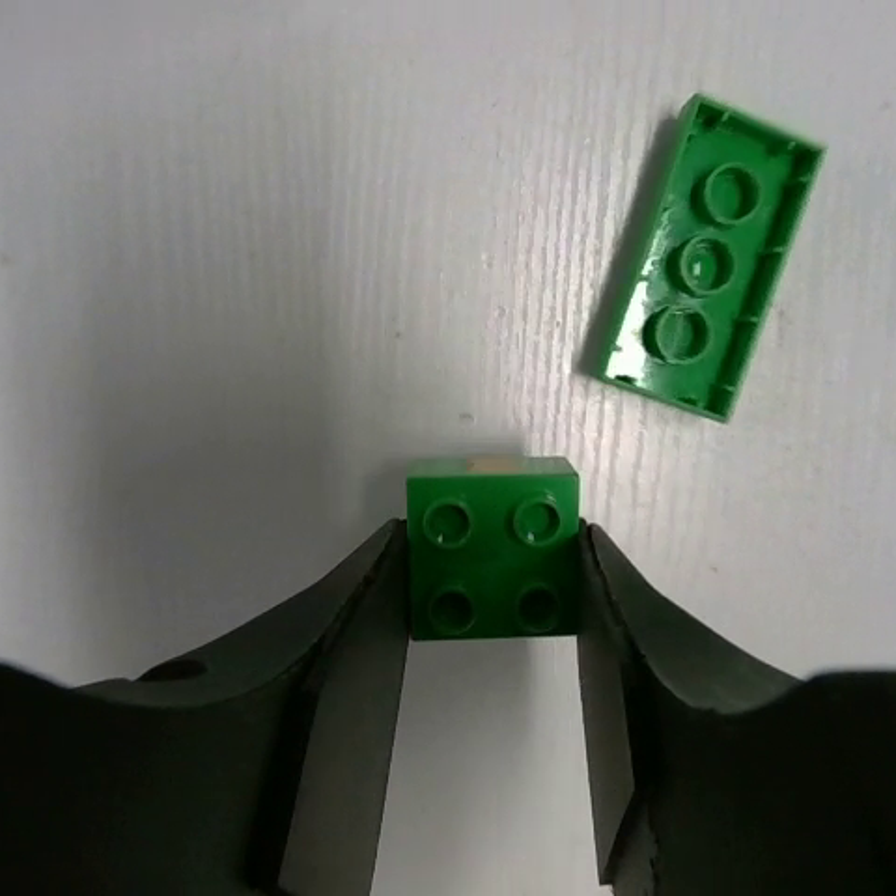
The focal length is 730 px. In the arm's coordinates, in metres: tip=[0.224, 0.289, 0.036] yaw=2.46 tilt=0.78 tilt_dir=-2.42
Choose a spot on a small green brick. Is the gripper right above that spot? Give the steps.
Small green brick: at (493, 553)
Where the gripper would land: (495, 540)
Error right in the picture ≈ -0.002 m
Error up in the picture ≈ 0.001 m
Picture right, in the arm's axes = (cos(yaw), sin(yaw)) = (cos(2.46), sin(2.46)) = (-0.777, 0.630)
Picture up, in the arm's axes = (-sin(yaw), cos(yaw)) = (-0.630, -0.777)
Move = error right * picture right + error up * picture up = -0.002 * (-0.777, 0.630) + 0.001 * (-0.630, -0.777) = (0.001, -0.002) m
Goal = tip + move = (0.224, 0.289) + (0.001, -0.002) = (0.225, 0.287) m
Length of the move = sqrt(0.001^2 + (-0.002)^2) = 0.002 m
Lined up (within 0.02 m)? 0.002 < 0.02, so yes
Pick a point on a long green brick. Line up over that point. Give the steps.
Long green brick: at (699, 256)
Where the gripper would land: (495, 540)
Error right in the picture ≈ 0.048 m
Error up in the picture ≈ 0.060 m
Picture right, in the arm's axes = (cos(yaw), sin(yaw)) = (cos(2.46), sin(2.46)) = (-0.777, 0.630)
Picture up, in the arm's axes = (-sin(yaw), cos(yaw)) = (-0.630, -0.777)
Move = error right * picture right + error up * picture up = 0.048 * (-0.777, 0.630) + 0.060 * (-0.630, -0.777) = (-0.075, -0.016) m
Goal = tip + move = (0.224, 0.289) + (-0.075, -0.016) = (0.149, 0.273) m
Length of the move = sqrt((-0.075)^2 + (-0.016)^2) = 0.077 m
Lined up already (within 0.02 m)? 0.077 >= 0.02, so no
